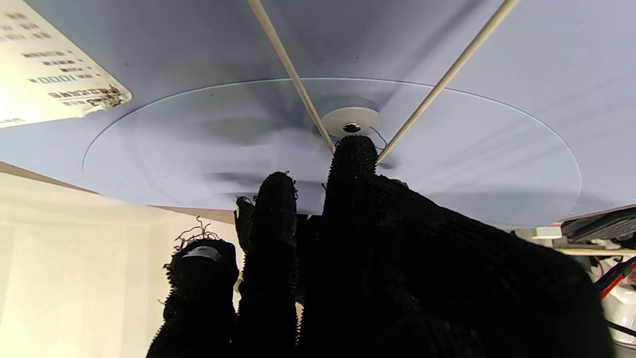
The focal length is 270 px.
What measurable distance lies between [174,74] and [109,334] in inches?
17.40

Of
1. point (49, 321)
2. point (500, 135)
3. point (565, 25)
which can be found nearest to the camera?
point (565, 25)

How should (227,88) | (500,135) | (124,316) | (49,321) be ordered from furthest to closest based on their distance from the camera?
1. (124,316)
2. (49,321)
3. (500,135)
4. (227,88)

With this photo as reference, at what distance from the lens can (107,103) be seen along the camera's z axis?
0.331 ft

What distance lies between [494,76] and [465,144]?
45 mm

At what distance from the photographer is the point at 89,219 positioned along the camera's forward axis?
362 millimetres

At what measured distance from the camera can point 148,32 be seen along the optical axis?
0.235 feet

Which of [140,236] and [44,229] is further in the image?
[140,236]

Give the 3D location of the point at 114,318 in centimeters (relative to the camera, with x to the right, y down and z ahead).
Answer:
(-27.9, 19.9, 37.7)

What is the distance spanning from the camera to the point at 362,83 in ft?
0.29

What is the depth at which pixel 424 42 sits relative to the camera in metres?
0.07

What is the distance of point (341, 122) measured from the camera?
0.352ft

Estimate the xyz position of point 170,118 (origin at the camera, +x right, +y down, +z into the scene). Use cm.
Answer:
(-5.7, -2.4, 10.9)

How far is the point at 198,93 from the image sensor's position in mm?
95

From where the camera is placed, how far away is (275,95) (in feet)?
0.31

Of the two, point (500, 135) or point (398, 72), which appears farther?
point (500, 135)

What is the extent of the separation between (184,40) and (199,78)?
16 mm

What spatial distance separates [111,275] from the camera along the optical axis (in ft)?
1.25

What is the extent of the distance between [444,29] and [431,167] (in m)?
0.09

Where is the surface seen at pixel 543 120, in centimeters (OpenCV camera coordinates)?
(8.8, -2.2, 10.2)

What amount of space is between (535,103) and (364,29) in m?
0.07

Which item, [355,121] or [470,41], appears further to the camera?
[355,121]

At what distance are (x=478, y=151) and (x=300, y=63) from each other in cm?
9.6
